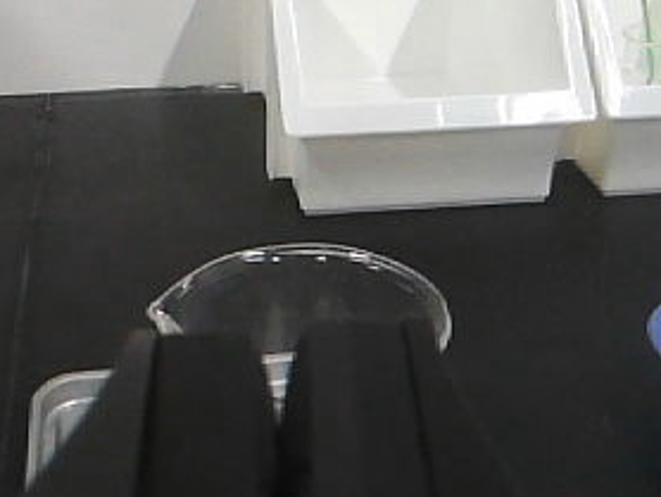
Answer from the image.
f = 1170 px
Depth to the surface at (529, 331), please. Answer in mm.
around 500 millimeters
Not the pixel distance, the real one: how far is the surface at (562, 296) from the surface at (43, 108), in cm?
around 36.3 centimeters
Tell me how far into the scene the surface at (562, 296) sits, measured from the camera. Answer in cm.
around 52.8 centimeters
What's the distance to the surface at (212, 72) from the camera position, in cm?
around 76.9 centimeters
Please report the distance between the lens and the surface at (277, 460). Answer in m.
around 0.096 meters
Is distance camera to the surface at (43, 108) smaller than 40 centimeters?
nope
